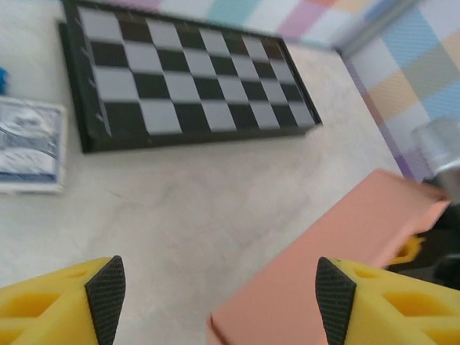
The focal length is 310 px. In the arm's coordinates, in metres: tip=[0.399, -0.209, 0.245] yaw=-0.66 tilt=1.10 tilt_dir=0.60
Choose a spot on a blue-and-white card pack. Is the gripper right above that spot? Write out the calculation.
Blue-and-white card pack: at (20, 143)
Going straight down, the gripper lands at: (84, 323)
Offset right in the image: about -0.089 m
Offset up in the image: about 0.139 m
Image right, in the arm's axes = (cos(yaw), sin(yaw)) = (cos(-0.66), sin(-0.66)) = (0.790, -0.613)
Image up, in the arm's axes = (-sin(yaw), cos(yaw)) = (0.613, 0.790)
Move = offset right * image right + offset up * image up = -0.089 * (0.790, -0.613) + 0.139 * (0.613, 0.790) = (0.015, 0.164) m
Target = tip + move = (0.399, -0.209) + (0.015, 0.164) = (0.414, -0.045) m
Length of the move = sqrt(0.015^2 + 0.164^2) = 0.165 m
Lined up (within 0.02 m)? 0.165 >= 0.02, so no
